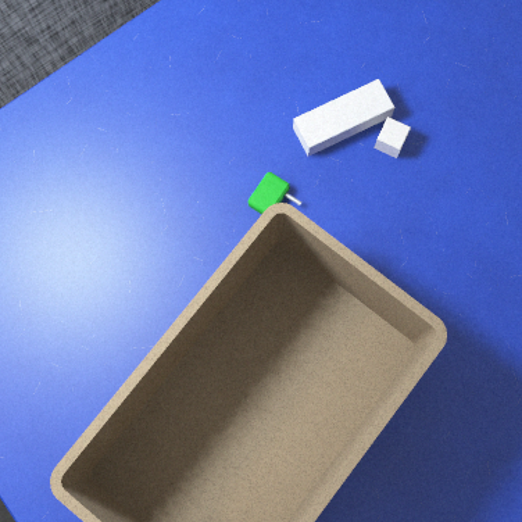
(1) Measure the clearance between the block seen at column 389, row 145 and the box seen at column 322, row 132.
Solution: 0.006 metres
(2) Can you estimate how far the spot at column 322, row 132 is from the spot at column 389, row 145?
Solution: 0.066 metres
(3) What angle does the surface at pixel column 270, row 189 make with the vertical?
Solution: 90°
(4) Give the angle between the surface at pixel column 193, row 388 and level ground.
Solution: 0°
